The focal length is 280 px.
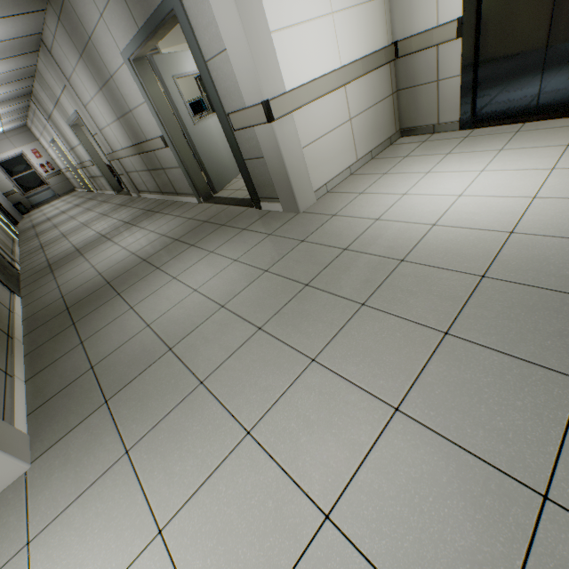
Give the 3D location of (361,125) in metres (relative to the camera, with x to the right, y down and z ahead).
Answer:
(0.99, -2.03, 3.65)

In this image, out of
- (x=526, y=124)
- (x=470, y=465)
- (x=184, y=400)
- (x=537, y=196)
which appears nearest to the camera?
(x=470, y=465)

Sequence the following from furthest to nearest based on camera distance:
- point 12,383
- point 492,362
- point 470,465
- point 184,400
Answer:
point 12,383 → point 184,400 → point 492,362 → point 470,465

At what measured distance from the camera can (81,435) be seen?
1.73 meters

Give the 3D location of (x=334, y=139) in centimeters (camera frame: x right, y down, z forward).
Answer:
(60, -173, 339)

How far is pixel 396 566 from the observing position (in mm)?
891

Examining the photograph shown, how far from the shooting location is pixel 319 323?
1.82m

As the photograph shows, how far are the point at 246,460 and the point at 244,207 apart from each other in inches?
134

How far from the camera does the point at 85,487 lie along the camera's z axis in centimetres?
145

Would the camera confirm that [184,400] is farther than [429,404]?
Yes

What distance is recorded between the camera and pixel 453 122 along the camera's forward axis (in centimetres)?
371

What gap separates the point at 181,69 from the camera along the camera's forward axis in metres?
4.41

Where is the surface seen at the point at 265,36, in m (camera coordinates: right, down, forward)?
(-0.17, -2.16, 2.48)

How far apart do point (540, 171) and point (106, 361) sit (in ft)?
12.6

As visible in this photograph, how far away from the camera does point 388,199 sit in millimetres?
2842

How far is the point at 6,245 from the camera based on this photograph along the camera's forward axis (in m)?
6.32

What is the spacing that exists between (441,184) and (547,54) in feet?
5.98

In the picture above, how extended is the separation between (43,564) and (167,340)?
1255 millimetres

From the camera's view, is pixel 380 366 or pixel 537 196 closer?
pixel 380 366

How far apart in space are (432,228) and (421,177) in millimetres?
1064

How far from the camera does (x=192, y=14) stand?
2629mm

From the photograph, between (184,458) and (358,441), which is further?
(184,458)

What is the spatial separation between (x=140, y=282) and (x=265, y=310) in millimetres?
1887
